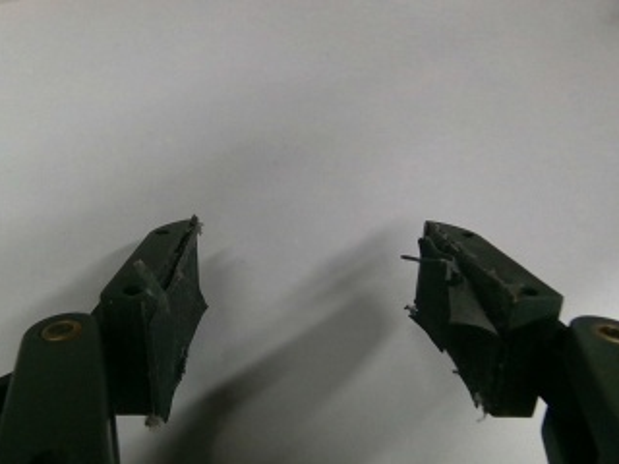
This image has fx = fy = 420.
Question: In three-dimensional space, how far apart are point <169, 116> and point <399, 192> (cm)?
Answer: 7.6 cm

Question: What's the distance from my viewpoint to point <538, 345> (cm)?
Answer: 7.4 cm

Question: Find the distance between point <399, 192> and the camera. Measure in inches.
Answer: 5.4 in

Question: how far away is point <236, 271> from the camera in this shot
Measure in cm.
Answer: 11.5 cm

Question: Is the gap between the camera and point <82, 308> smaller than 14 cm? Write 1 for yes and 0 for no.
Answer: 1

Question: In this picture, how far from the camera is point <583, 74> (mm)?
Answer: 180 mm

